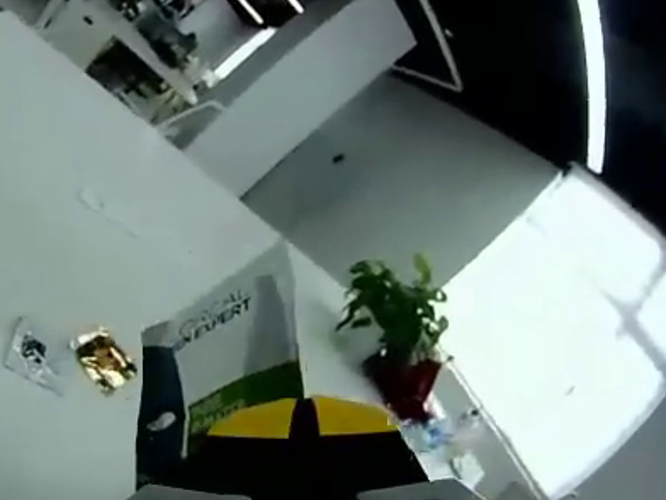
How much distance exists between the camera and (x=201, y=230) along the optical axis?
76.4 centimetres

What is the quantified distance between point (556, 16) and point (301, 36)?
6.513 feet

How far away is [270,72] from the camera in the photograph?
254.2 cm

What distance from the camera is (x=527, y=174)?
262.5 centimetres

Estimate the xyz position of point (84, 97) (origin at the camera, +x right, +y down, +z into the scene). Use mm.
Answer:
(-580, -361, 646)

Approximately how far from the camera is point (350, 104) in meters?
3.887

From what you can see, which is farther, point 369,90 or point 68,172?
point 369,90

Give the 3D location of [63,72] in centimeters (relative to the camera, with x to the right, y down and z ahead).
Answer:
(-65.5, -44.2, 62.5)

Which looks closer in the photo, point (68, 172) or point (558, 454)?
point (68, 172)

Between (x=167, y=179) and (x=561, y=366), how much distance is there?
8.018ft

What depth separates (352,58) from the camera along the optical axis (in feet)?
9.099

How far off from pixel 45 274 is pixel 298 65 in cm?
275.9

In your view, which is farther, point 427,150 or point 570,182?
point 427,150

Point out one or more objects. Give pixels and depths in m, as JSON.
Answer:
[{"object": "flat white-and-green packet", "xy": [228, 363], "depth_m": 0.138}]

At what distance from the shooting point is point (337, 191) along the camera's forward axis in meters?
3.415

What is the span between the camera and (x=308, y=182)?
11.882 ft

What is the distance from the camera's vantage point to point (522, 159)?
2.697 metres

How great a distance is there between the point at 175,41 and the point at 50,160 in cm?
313.9
